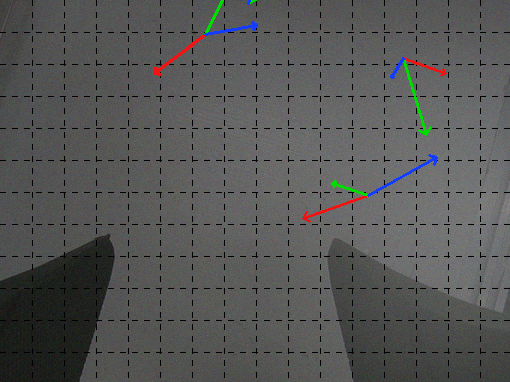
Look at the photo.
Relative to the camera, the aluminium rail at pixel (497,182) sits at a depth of 42.0 centimetres.
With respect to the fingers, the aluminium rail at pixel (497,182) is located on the right.
